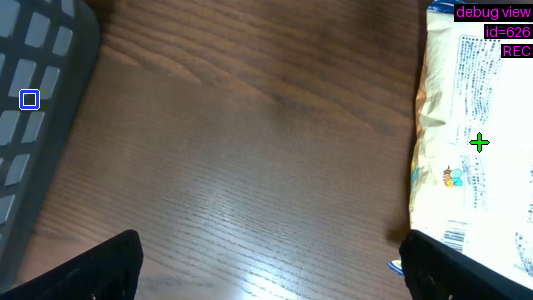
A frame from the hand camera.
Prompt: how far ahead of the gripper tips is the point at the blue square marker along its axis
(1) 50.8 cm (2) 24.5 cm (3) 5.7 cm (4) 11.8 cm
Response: 4

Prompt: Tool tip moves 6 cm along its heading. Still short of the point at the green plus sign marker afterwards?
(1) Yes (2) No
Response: 1

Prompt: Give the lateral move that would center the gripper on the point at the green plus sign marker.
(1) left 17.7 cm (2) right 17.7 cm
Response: 2

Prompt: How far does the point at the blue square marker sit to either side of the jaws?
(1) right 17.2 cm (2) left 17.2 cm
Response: 2

